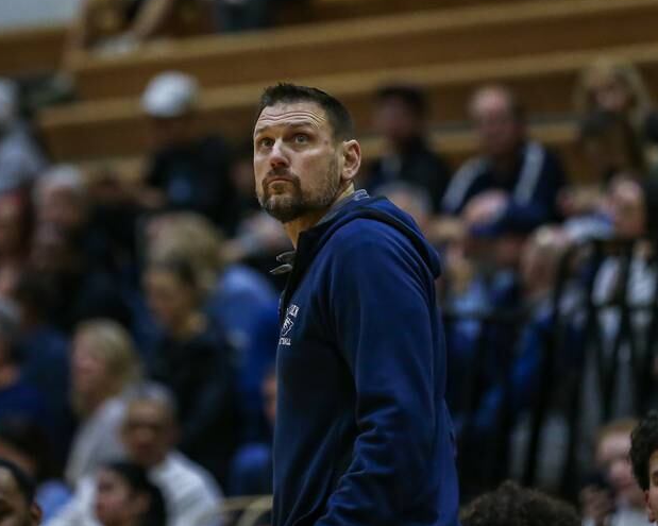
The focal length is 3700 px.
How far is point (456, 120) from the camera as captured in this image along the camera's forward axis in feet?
76.6

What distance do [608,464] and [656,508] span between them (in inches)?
170

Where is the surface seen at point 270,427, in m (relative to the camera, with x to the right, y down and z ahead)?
(-0.26, 0.74, 16.73)

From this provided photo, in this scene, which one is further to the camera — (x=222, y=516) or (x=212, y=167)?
(x=212, y=167)

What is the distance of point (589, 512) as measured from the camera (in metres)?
11.7

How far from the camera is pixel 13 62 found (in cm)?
2928

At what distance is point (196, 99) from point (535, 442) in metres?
10.8

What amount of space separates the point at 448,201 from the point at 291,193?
40.6 feet

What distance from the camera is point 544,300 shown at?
50.0ft

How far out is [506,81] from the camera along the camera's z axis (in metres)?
22.8

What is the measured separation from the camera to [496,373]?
14.2 meters

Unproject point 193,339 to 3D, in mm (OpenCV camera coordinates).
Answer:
(-639, 362, 17533)

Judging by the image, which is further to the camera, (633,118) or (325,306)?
(633,118)

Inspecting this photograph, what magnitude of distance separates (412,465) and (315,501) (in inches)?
12.9

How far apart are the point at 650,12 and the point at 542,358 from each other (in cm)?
948

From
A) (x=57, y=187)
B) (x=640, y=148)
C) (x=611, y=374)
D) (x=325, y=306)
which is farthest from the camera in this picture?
(x=57, y=187)

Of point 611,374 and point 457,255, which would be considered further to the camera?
point 457,255

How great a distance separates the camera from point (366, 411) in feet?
21.8

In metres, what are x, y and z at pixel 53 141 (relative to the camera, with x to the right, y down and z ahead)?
(-1.95, -0.86, 26.31)

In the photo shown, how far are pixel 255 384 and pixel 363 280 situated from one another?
34.2 feet

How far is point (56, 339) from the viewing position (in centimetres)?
1871

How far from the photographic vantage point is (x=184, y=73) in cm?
2618

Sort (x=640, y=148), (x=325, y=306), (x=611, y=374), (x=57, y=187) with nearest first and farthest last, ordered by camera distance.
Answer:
(x=325, y=306) → (x=611, y=374) → (x=640, y=148) → (x=57, y=187)
